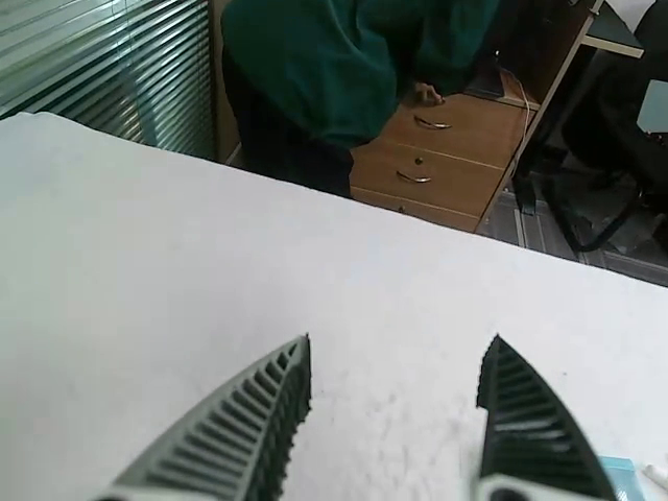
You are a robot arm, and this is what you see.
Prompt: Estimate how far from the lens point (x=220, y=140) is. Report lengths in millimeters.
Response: 1285 millimeters from the camera.

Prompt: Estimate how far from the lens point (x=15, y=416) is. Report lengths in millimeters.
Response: 357 millimeters from the camera.

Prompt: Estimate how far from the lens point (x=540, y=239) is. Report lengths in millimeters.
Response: 1886 millimeters from the camera.

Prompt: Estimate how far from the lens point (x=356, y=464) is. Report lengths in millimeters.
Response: 376 millimeters from the camera.

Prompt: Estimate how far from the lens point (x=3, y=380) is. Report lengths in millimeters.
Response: 375 millimeters from the camera.

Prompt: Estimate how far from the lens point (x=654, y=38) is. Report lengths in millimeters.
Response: 1729 millimeters from the camera.

